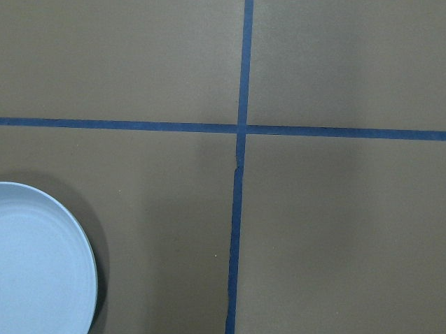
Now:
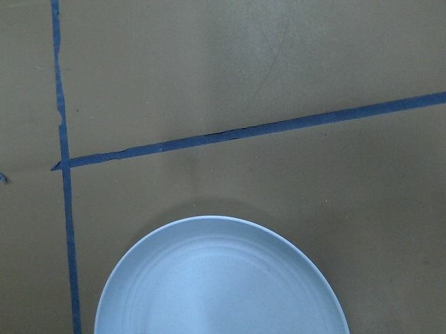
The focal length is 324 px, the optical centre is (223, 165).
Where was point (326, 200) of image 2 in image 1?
[120, 190]
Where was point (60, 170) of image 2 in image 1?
out of view
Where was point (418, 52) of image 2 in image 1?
[213, 89]
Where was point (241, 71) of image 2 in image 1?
[82, 73]
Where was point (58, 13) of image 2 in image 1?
out of view
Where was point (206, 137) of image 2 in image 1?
[42, 120]
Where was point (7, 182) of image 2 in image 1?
out of view
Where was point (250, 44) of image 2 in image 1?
[94, 52]
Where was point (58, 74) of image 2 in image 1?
out of view
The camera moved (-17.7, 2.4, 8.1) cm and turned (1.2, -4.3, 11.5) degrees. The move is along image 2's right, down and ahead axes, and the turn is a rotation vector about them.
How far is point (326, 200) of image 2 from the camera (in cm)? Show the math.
Match in image 1: (120, 190)
Lens distortion: small
With the camera's turn undone = (120, 190) rotated by (-1.2, 4.3, -11.5) degrees = (153, 214)
Disparity in x = 153 − 326 = -173 px
Pixels from centre = 153 − 223 = -70 px
Depth = (focal length × move right − pixels from centre × move ahead) ÷ disparity = (324 × (-17.7) − (-70) × 8.1) ÷ (-173) = (-5734.8 − (-567)) ÷ (-173) = -5167.8 ÷ (-173) = 29.9 cm
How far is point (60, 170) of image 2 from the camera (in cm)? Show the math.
Match in image 1: out of view, so can't triangulate
Depth by eye ≈ 35.7 cm
